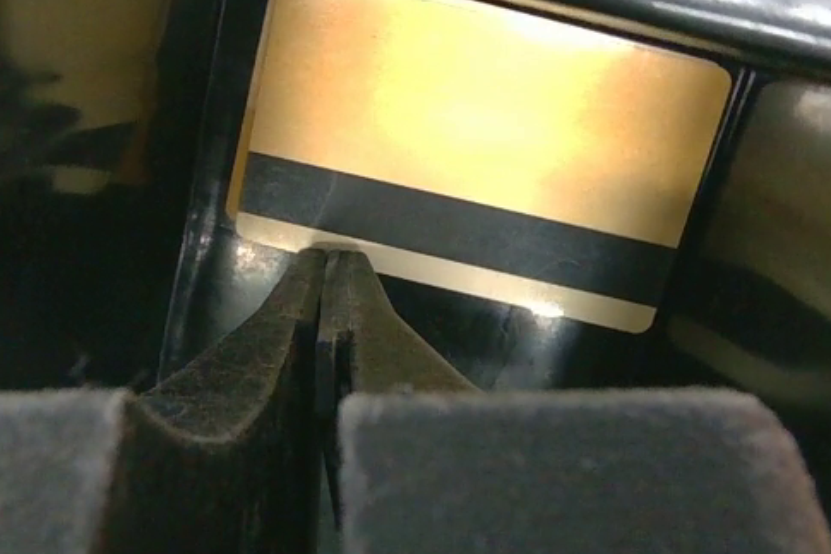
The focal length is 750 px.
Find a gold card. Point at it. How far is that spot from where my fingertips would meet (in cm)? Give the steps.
Where the fingertips would meet: at (331, 265), depth ≈ 14.9 cm
Gold card: at (478, 141), depth ≈ 13.4 cm
Forward = object depth − fingertip depth = 13.4 − 14.9 = -1.5 cm
Right of the fingertips ≈ 2.7 cm
Down from the fingertips ≈ -2.4 cm
Total distance = √(forward² + right² + down²) = √((-1.5)² + 2.7² + (-2.4)²) = 3.9 cm
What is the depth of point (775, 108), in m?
0.120
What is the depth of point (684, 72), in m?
0.129
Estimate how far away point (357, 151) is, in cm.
13.7
